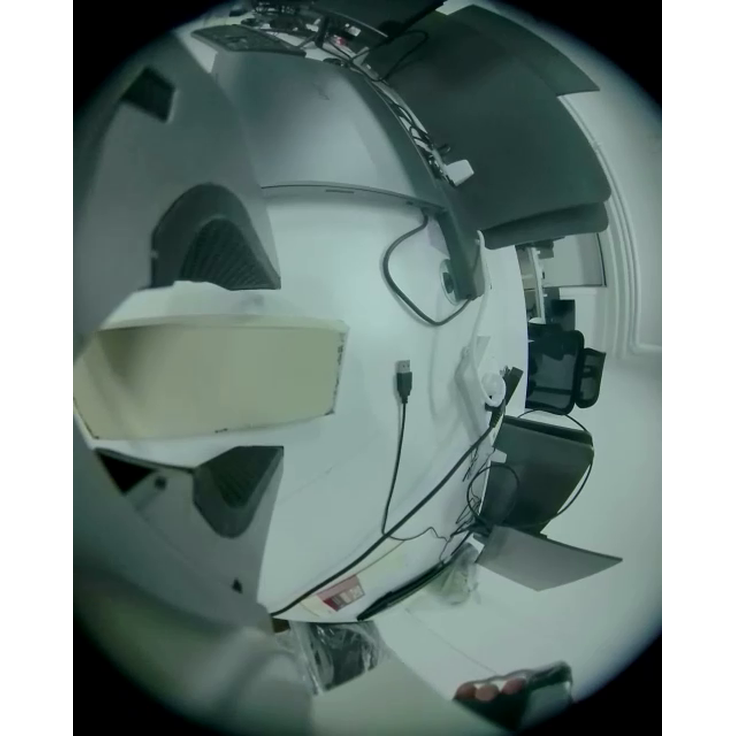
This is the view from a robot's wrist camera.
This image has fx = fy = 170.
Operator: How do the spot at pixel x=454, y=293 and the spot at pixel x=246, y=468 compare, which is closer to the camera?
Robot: spot at pixel x=246, y=468
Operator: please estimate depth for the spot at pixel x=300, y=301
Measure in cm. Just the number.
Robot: 11.7
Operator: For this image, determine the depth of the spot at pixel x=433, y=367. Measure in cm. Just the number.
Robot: 21.3
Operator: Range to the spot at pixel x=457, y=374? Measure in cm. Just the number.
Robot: 24.4
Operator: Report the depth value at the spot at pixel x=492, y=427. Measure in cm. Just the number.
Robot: 22.9
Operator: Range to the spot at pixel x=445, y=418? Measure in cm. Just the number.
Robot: 24.4
